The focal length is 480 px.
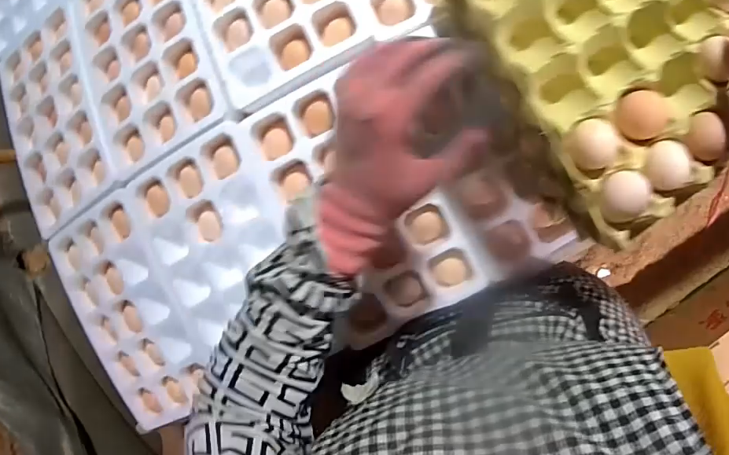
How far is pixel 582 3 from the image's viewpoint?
32.9 cm

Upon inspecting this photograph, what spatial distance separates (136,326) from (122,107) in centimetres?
27.6

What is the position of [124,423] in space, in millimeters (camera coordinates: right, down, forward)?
(-640, 502, 1046)

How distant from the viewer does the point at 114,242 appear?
0.586 meters

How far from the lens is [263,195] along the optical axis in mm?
550

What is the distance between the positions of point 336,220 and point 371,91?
83 mm

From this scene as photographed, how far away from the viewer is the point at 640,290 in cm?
127.6

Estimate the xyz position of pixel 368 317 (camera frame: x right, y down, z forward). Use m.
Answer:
(0.002, 0.102, 0.545)

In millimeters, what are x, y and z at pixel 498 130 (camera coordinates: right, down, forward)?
(144, -105, 500)

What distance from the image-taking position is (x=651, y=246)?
1.279m

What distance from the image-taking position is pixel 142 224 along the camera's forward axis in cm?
56.8

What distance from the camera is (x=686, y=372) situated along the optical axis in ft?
0.746

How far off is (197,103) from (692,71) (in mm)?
531

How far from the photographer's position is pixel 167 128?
561 millimetres

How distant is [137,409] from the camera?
61.6cm
